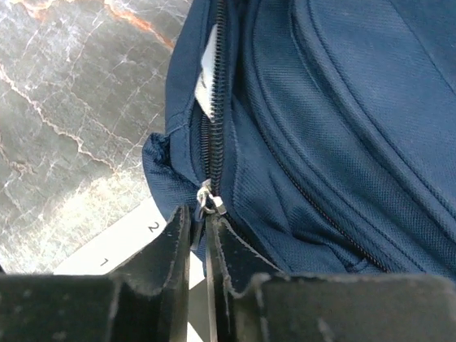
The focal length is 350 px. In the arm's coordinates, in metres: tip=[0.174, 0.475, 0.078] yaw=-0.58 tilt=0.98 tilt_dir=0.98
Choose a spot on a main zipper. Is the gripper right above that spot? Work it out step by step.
Main zipper: at (214, 98)
Spot straight below the gripper: (198, 212)
Error right in the image ≈ 0.007 m
Error up in the image ≈ 0.049 m
Image right, in the arm's axes = (cos(yaw), sin(yaw)) = (cos(-0.58), sin(-0.58)) = (0.836, -0.548)
Image up, in the arm's axes = (-sin(yaw), cos(yaw)) = (0.548, 0.836)
Move = error right × image right + error up × image up = 0.007 × (0.836, -0.548) + 0.049 × (0.548, 0.836) = (0.033, 0.037) m
Target = tip + move = (0.174, 0.475) + (0.033, 0.037) = (0.207, 0.512) m
Length of the move = √(0.033² + 0.037²) = 0.050 m
Lined up (within 0.02 m)? 0.050 ≥ 0.02, so no
